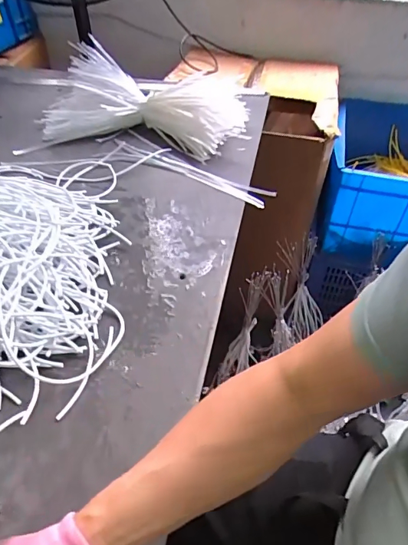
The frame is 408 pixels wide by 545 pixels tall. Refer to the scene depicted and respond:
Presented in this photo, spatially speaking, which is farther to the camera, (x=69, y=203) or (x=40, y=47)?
(x=40, y=47)

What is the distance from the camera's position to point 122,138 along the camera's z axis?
36.22 inches

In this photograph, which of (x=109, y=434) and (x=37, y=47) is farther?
(x=37, y=47)

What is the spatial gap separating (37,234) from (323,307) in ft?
3.58

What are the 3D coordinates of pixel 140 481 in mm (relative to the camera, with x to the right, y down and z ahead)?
(-52, 172, 354)

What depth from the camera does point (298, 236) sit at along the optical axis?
3.937 feet

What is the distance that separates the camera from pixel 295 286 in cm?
129.6

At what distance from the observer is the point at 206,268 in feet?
2.24

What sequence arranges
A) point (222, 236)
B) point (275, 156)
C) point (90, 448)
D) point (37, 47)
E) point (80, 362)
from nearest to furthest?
point (90, 448)
point (80, 362)
point (222, 236)
point (275, 156)
point (37, 47)

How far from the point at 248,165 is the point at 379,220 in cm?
48.5

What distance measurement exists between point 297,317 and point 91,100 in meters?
0.82

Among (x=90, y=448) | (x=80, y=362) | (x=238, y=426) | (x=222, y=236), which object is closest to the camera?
(x=238, y=426)

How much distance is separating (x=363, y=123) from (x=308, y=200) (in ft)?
1.27

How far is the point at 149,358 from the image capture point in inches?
21.79

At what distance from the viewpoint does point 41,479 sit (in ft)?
1.49

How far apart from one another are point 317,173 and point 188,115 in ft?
1.24

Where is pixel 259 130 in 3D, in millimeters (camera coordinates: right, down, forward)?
(133, -340, 1031)

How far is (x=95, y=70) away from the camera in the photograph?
95.0 cm

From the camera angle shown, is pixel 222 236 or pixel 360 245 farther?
pixel 360 245

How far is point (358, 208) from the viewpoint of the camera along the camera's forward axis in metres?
1.17

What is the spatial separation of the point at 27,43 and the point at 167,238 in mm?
1092

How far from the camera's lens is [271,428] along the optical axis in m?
0.37

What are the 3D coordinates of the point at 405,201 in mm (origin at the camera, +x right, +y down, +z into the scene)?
(523, -184, 1122)
